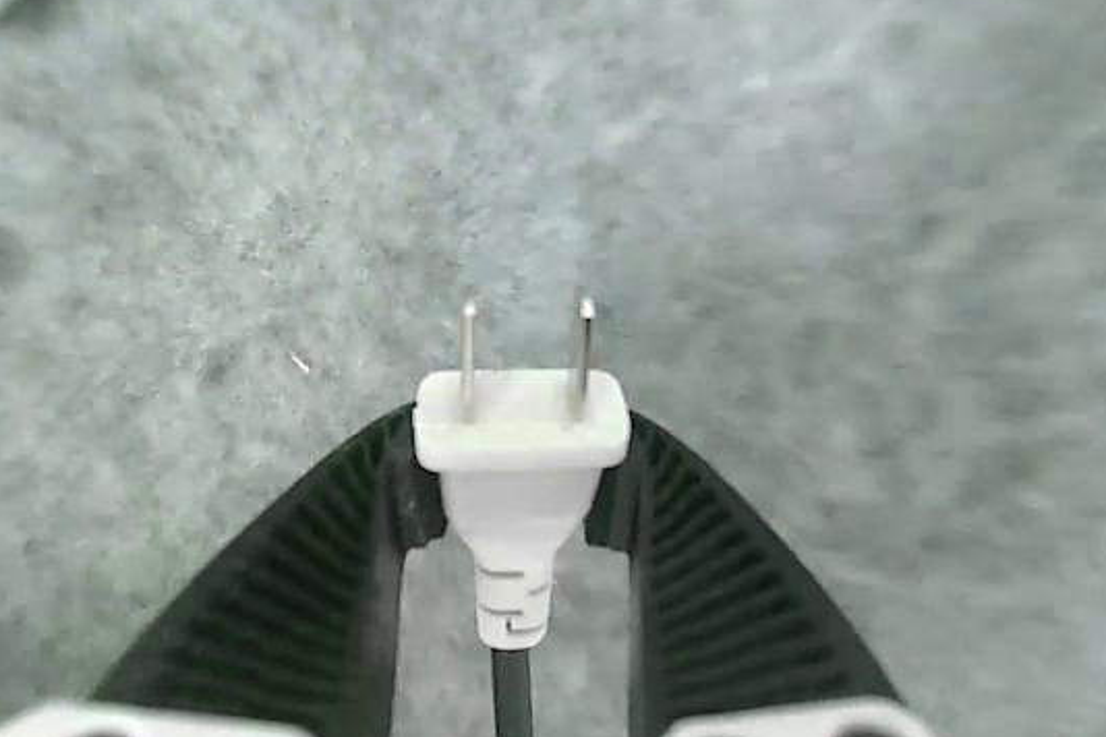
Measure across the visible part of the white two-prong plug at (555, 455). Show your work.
Real size ≈ 2.4 cm
Edges: (444, 493), (629, 431)
Size in pixels = sqrt((629 - 444)^2 + (493 - 431)^2) = 195 px
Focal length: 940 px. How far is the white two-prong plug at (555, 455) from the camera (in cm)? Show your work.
Depth = focal length * real size / size in pixels = 940 * 2.4 / 195 = 11.6 cm
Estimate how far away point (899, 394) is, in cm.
20.5
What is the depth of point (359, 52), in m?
0.165
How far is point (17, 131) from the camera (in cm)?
16.2
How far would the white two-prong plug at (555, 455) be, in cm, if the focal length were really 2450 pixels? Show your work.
Depth = focal length * real size / size in pixels = 2450 * 2.4 / 195 = 30.2 cm
